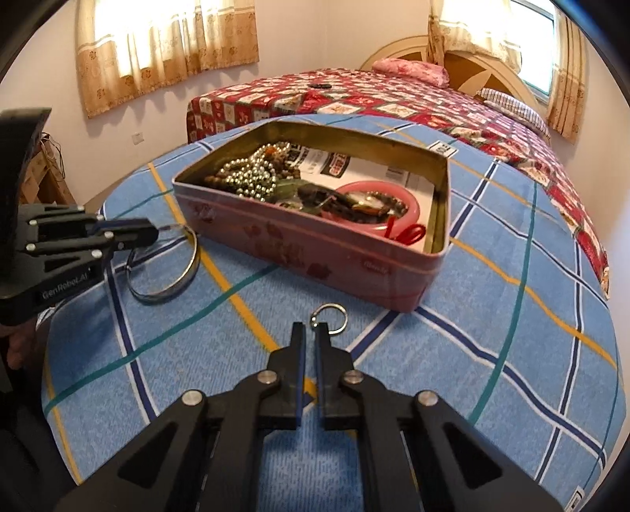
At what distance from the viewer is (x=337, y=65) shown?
1.953 m

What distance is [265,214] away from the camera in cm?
13.2

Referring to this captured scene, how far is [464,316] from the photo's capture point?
0.127m

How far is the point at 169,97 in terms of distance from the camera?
4.193 feet

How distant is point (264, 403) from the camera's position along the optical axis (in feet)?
0.235

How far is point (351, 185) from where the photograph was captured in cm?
20.2

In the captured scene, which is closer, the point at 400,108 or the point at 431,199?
the point at 431,199

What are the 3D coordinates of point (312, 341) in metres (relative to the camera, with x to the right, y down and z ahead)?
(0.003, 0.039, 0.128)

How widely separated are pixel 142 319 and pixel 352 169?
0.762 ft

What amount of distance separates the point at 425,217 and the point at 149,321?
225mm

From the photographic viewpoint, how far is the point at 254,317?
0.448 ft

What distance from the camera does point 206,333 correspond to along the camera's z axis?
0.129 meters

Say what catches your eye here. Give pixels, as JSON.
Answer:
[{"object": "small ring", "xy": [330, 318]}]

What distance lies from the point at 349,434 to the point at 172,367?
10.0 cm

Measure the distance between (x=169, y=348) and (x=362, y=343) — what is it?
0.111 meters

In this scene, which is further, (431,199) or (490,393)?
(431,199)

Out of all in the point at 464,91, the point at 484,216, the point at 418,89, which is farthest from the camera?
the point at 464,91

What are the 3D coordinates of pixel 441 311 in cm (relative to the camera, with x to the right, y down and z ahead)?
(8.4, 2.7, 13.3)
